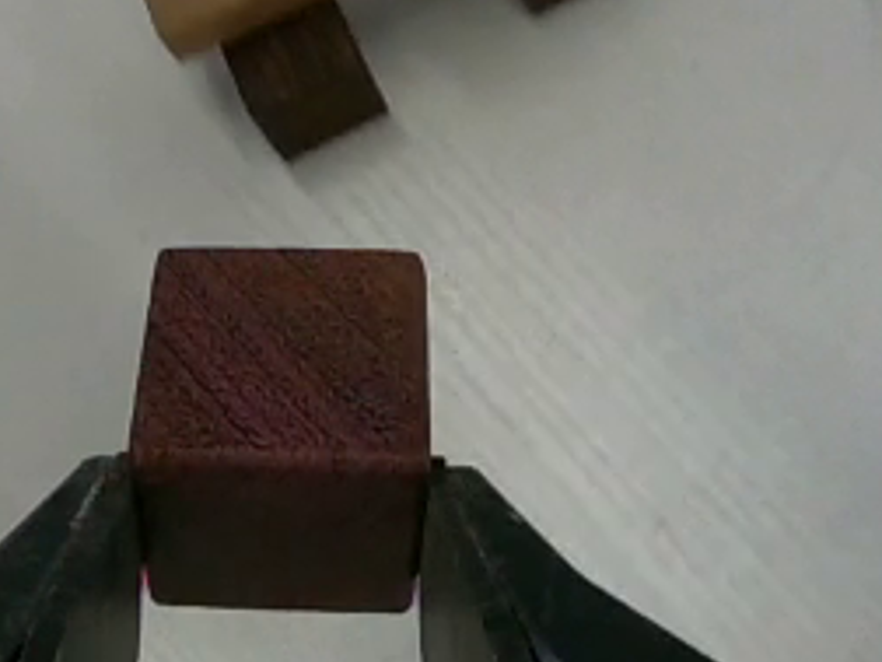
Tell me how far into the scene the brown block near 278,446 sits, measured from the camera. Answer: 5.2 in
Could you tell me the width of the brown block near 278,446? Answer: 1.1 in
